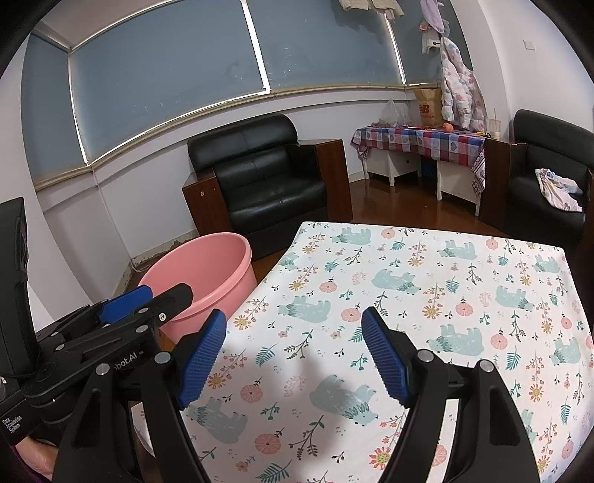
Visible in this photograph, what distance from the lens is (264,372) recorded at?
0.21 metres

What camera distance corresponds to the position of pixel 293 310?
10.92 inches

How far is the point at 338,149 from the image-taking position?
45.58 inches

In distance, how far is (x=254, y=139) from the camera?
1.46m

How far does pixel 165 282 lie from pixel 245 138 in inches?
53.54

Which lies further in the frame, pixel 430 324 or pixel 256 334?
pixel 256 334

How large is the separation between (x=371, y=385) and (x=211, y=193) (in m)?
1.05

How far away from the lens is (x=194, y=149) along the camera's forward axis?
1.37 meters

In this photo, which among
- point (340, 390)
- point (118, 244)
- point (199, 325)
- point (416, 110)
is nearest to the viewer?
point (340, 390)

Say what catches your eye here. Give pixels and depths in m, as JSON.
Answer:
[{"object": "floral tablecloth", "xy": [426, 282], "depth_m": 0.260}]

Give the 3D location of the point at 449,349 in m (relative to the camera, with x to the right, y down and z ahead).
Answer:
(0.154, 0.097, 0.176)

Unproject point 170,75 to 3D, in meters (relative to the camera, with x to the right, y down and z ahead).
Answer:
(-0.933, -1.326, 1.129)

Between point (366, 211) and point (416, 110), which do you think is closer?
point (366, 211)

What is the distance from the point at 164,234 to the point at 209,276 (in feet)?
5.09

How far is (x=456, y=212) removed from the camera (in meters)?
1.27

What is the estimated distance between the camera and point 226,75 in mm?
1305

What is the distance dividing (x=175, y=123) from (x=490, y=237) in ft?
6.01

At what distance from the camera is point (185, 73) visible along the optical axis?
1.17 meters
